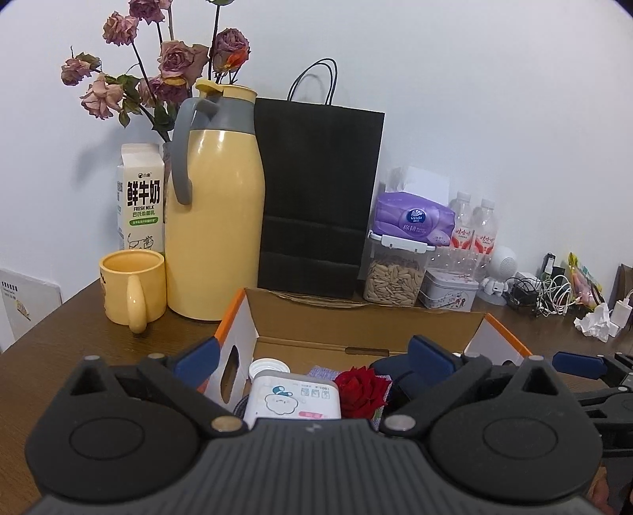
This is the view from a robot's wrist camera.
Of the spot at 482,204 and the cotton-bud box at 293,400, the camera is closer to the cotton-bud box at 293,400.
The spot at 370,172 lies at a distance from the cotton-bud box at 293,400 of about 38.0cm.
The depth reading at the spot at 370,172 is 45.6cm.
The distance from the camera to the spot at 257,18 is 45.2cm.
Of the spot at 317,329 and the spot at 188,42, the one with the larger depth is the spot at 188,42.
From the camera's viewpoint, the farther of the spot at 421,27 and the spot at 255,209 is the spot at 421,27.
